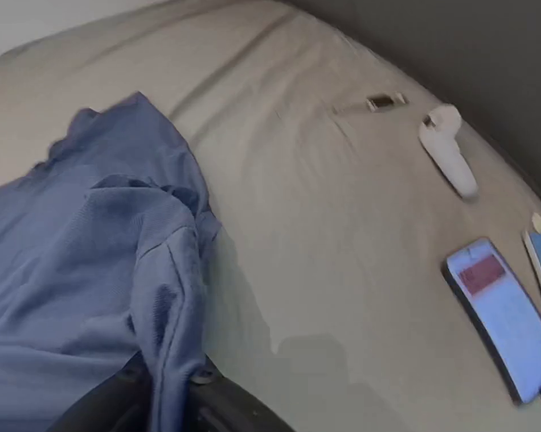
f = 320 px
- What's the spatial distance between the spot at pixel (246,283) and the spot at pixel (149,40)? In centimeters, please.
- 74.9 cm
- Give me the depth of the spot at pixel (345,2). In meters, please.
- 0.615 m
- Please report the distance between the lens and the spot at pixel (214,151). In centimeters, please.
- 40.6 cm
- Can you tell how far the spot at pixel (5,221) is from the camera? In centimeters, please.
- 29.7 cm
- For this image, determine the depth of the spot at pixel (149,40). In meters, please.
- 0.733 m
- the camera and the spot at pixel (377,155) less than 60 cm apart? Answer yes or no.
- Yes
